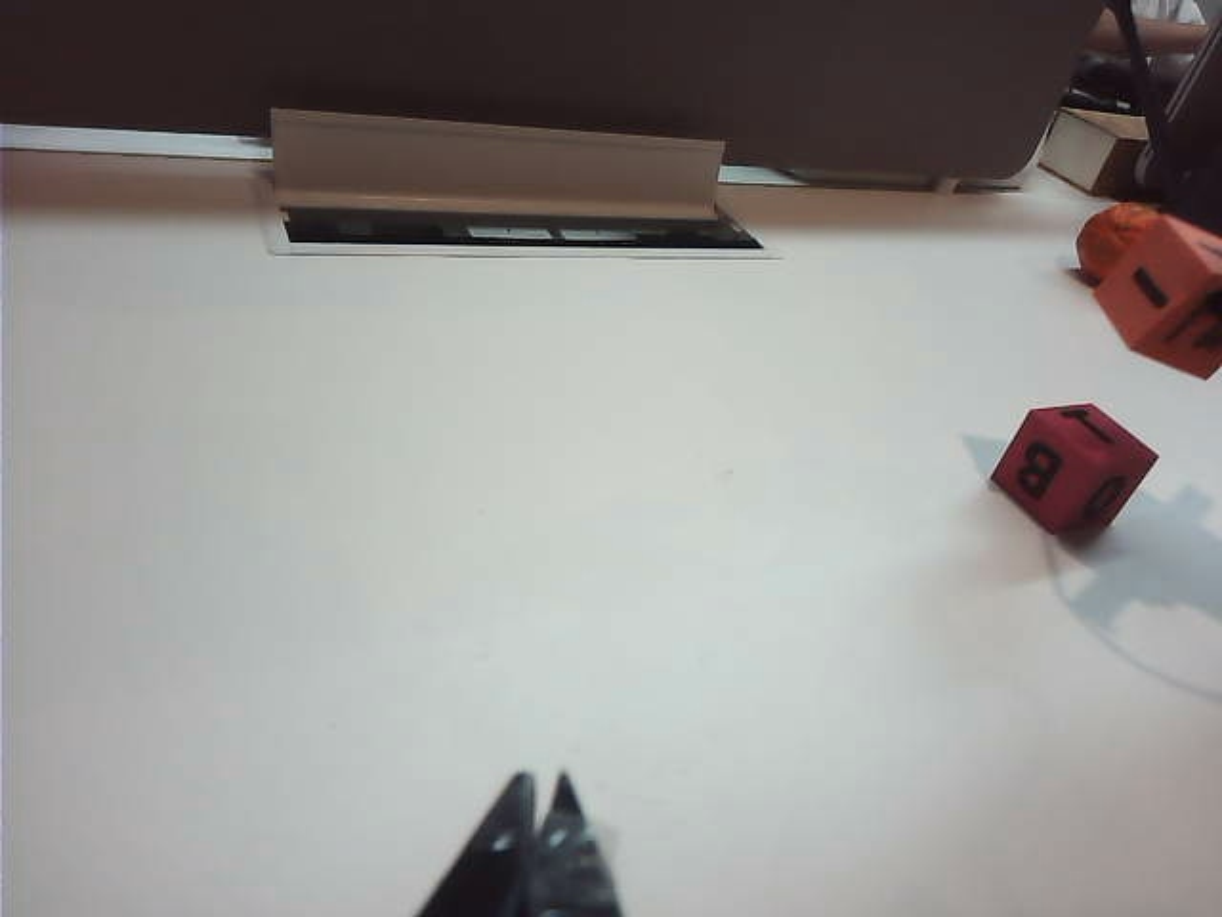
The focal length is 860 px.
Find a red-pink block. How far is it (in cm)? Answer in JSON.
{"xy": [1072, 465], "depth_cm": 46.5}
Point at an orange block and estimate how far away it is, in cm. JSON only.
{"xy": [1171, 293], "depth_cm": 41.1}
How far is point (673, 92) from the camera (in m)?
0.733
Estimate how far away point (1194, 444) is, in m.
0.606
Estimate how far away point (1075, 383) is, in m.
0.645
